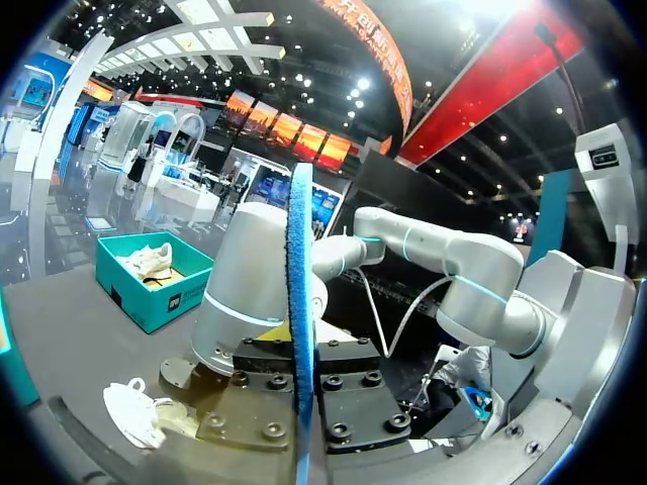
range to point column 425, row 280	94.7 in
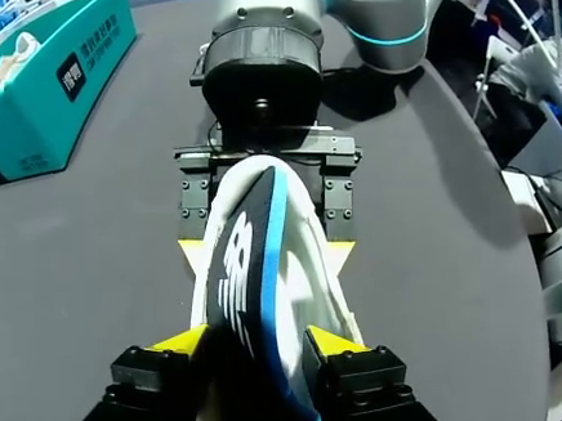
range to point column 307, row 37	5.0 in
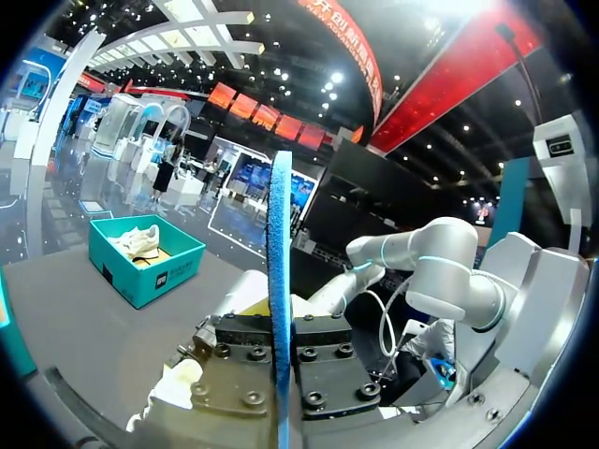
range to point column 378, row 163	87.0 in
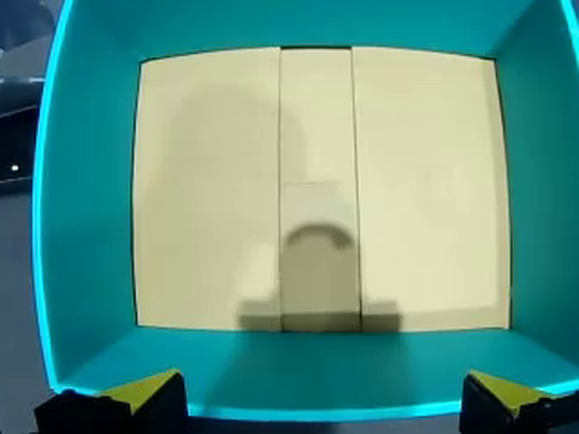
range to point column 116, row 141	12.7 in
